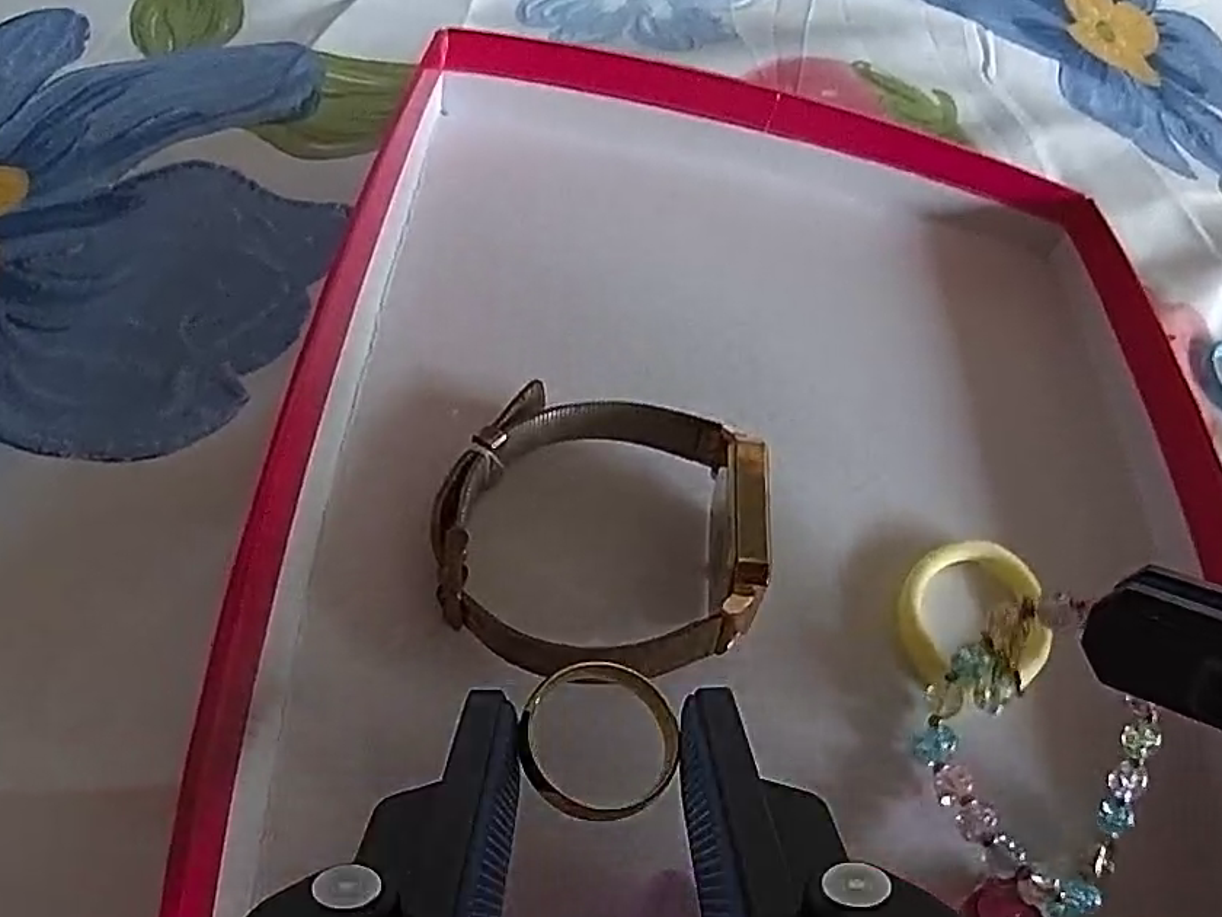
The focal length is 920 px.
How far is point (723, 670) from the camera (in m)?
0.17
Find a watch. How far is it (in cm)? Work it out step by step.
Location: (524, 430)
Edges: (433, 505), (769, 577)
Span in pixels = √((769 − 433)² + (577 − 505)²) = 344 px
Actual span ≈ 6.2 cm
Distance = focal length × actual span / span in pixels = 920 × 6.2 / 344 = 16.6 cm
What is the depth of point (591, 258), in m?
0.23
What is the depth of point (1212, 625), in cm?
11.6
